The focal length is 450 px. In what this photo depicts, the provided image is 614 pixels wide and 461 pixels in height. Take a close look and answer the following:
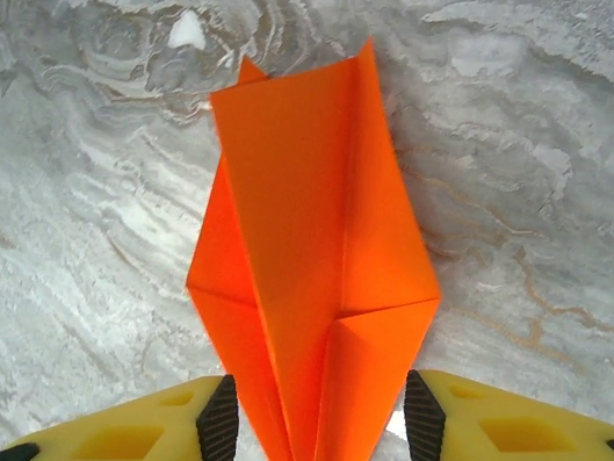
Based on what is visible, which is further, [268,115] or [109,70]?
[109,70]

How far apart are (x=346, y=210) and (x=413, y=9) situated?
0.260ft

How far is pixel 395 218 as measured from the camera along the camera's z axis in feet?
0.526

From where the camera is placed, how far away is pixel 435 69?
0.164 m

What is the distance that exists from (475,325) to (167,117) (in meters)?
0.163

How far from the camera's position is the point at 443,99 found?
16.3cm

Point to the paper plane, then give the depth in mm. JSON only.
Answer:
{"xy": [315, 269], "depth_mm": 160}

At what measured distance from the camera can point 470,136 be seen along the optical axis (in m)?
0.160

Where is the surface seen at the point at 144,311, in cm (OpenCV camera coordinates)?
(-8.0, 4.0, 22.6)

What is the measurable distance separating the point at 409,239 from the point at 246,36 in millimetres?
115

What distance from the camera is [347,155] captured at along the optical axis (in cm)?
16.6

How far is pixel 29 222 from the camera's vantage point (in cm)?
25.9

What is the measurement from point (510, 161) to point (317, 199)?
0.068 m

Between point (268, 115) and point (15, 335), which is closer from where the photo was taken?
point (268, 115)

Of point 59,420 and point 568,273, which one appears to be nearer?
point 568,273

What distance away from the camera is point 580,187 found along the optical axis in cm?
14.6

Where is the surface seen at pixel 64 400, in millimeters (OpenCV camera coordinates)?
(-134, 93, 252)

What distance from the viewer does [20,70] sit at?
259 millimetres
